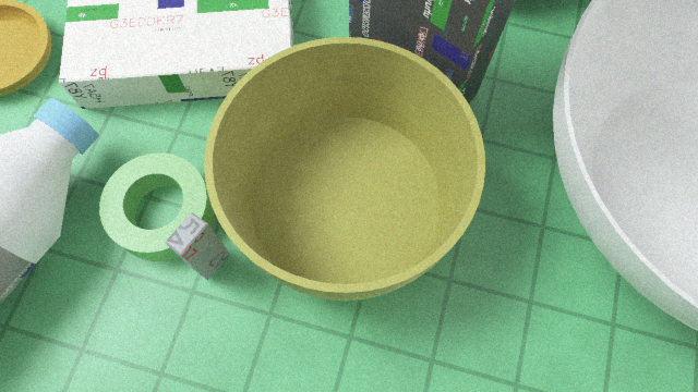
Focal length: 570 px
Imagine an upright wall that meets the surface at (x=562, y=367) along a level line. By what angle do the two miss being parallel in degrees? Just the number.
90

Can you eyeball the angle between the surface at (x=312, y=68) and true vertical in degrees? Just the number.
5

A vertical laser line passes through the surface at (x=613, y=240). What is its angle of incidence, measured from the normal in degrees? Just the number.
86

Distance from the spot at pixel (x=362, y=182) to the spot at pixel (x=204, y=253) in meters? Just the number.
0.098

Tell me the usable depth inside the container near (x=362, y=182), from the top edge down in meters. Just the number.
0.061

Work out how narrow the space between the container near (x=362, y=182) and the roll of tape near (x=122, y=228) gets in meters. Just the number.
0.014

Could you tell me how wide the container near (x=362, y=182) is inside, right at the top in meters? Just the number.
0.122

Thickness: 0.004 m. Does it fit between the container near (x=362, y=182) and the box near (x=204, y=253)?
yes

